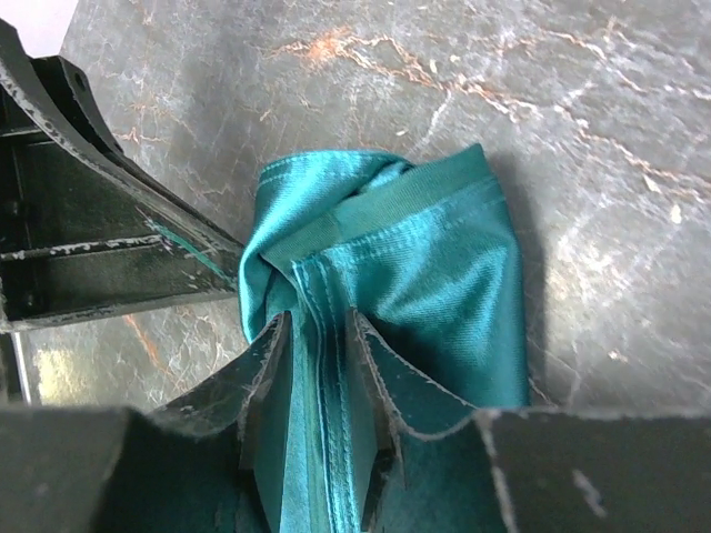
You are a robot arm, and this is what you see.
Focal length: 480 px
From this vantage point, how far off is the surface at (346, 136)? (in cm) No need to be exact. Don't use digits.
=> Seventeen centimetres.
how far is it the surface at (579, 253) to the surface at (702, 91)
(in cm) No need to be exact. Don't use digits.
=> Four centimetres.
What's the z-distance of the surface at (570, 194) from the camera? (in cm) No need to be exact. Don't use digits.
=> Twelve centimetres.
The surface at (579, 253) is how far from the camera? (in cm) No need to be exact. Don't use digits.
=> Twelve centimetres.
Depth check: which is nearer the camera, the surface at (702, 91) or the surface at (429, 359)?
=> The surface at (702, 91).
